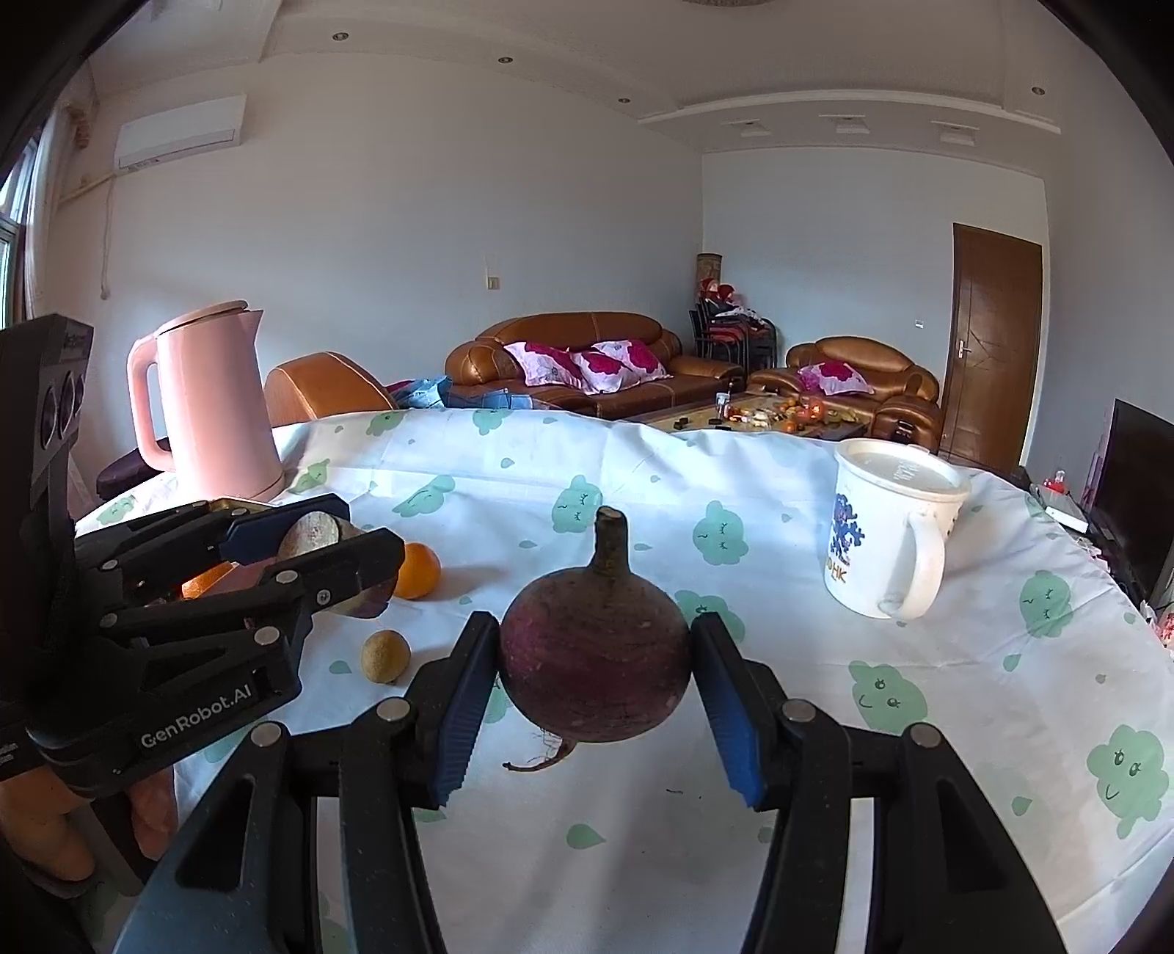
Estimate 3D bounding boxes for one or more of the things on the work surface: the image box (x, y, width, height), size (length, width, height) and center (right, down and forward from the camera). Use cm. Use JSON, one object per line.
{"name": "small brown round fruit", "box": [360, 630, 51, 54], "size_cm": [2.6, 1.8, 2.3], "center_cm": [-10.3, 9.3, 20.0]}

